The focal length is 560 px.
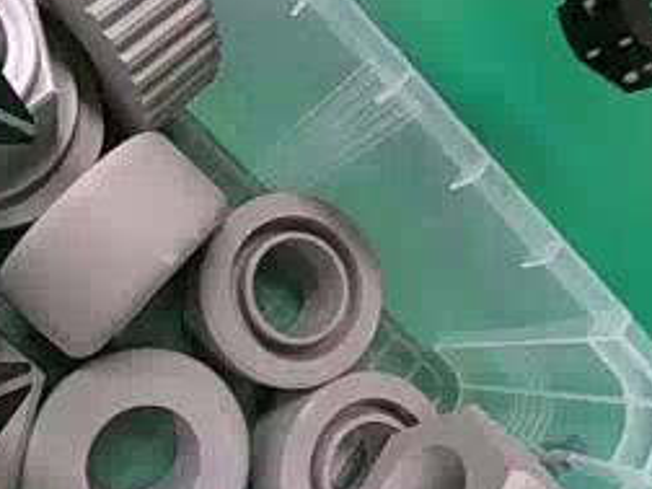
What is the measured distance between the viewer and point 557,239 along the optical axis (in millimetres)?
244

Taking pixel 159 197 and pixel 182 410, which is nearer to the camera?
pixel 159 197

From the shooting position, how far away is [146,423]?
284 mm

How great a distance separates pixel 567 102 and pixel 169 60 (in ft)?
1.177

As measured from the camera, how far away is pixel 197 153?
0.326m

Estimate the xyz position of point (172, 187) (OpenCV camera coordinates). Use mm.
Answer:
(-63, -23, 222)

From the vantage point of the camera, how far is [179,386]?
0.245m

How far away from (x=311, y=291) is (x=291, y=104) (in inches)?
4.29

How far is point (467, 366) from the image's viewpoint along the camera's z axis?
35.0cm

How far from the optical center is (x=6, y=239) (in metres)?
0.254

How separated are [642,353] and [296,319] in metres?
0.173

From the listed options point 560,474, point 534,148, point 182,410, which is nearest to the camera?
point 182,410

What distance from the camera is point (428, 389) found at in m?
0.367

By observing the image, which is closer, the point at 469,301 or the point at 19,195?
the point at 19,195

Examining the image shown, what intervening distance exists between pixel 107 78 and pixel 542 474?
0.814ft

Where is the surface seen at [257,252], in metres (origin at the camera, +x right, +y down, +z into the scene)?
(-0.034, 0.004, 0.274)

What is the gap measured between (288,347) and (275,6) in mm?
156

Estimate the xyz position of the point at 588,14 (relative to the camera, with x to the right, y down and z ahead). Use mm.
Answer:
(105, -93, 237)

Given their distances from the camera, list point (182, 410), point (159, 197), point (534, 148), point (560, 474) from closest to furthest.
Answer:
1. point (159, 197)
2. point (182, 410)
3. point (560, 474)
4. point (534, 148)

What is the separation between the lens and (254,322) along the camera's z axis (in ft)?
0.874

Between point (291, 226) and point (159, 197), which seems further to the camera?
point (291, 226)

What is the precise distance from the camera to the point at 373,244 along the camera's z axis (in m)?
0.309

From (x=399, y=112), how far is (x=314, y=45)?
4.5 cm
